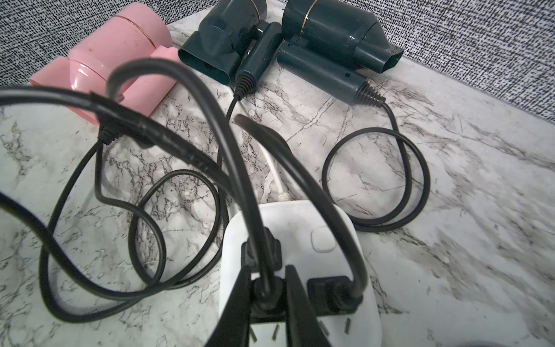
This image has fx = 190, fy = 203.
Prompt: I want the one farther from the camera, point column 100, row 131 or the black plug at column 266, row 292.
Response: Point column 100, row 131.

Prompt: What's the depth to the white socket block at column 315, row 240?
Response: Approximately 0.13 m.

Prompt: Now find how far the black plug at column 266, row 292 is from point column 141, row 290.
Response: Approximately 0.12 m.

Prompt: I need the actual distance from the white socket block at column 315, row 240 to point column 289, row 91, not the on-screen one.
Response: Approximately 0.19 m.

